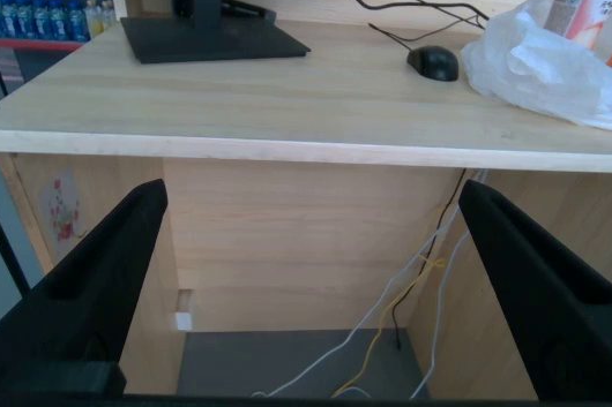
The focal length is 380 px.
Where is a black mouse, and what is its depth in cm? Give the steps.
Pixel: (433, 60)
Opposite edges: (409, 63), (457, 63)
Apparent size = 457 - 409 = 48 px
True size ≈ 6.2 cm
Depth = focal length · true size / apparent size = 380 · 6.2 / 48 = 49.1 cm
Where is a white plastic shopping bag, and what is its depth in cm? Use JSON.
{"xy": [531, 68], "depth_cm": 36.7}
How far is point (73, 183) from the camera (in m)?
0.426
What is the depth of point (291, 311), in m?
1.208
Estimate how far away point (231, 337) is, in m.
1.204
